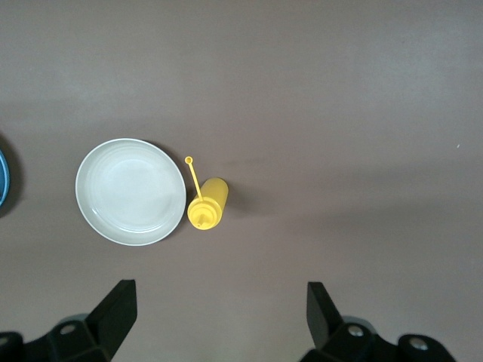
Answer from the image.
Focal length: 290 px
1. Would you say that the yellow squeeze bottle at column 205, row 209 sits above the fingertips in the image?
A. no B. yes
B
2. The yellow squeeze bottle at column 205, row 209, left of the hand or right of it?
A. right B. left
B
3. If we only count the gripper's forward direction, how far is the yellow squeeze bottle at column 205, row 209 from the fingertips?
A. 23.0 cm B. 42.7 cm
A
